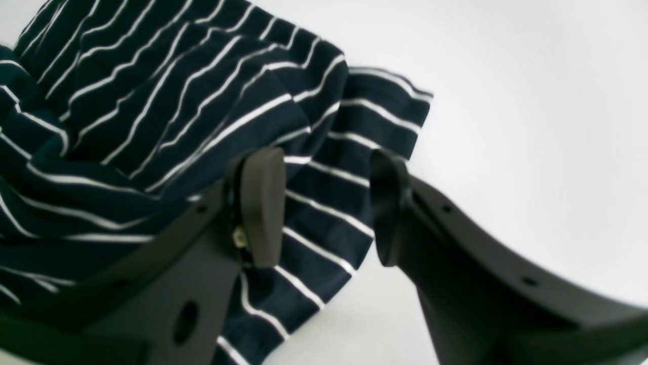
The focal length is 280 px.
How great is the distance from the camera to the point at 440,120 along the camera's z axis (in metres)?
0.206

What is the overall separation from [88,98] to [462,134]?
304 mm

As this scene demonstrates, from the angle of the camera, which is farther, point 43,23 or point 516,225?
point 43,23

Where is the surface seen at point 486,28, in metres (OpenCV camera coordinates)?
(0.132, -0.126, 0.225)

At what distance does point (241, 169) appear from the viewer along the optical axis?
0.287 ft

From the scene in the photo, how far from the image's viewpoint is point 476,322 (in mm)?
60

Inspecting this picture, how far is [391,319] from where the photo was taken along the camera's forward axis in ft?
0.562

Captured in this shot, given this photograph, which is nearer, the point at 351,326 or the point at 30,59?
the point at 351,326

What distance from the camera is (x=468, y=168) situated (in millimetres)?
195

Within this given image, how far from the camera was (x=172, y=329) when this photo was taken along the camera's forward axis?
6.3 centimetres

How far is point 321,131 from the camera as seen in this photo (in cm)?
19.6

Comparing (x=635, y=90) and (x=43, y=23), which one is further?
(x=43, y=23)

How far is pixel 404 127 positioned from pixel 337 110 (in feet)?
0.162

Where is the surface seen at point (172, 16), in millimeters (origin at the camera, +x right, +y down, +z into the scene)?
(-139, -152, 253)

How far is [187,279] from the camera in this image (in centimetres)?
6.6

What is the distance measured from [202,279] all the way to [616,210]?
0.248 m

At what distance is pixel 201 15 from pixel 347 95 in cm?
16.3

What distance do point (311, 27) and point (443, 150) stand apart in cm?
15.1

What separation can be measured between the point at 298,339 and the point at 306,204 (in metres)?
0.084

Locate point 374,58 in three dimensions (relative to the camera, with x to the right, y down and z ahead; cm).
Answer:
(4.1, -10.1, 22.5)

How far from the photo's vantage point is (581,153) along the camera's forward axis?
19.2 cm
